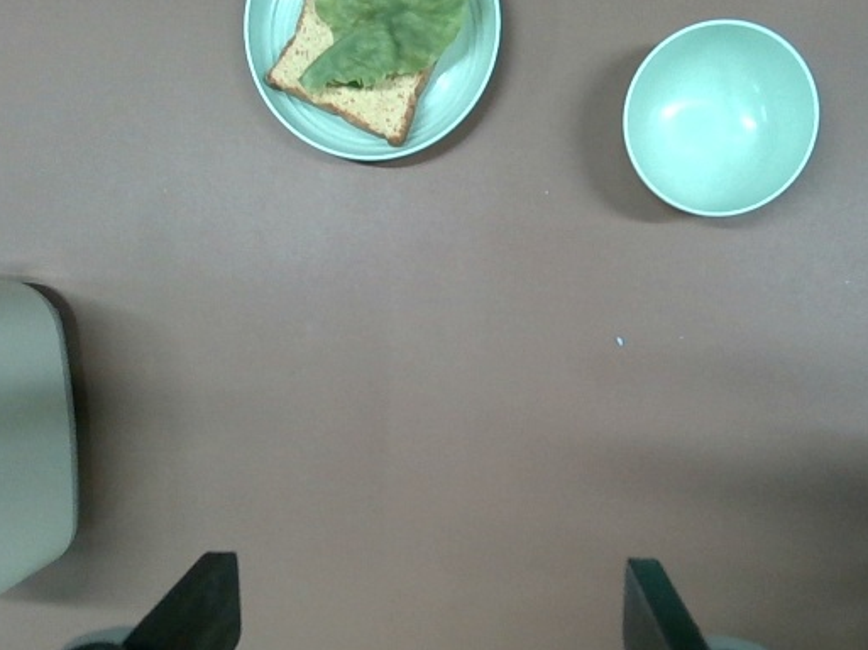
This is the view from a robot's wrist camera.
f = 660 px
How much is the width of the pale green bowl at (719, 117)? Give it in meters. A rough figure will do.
0.14 m
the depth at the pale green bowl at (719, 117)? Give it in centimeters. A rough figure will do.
50 cm
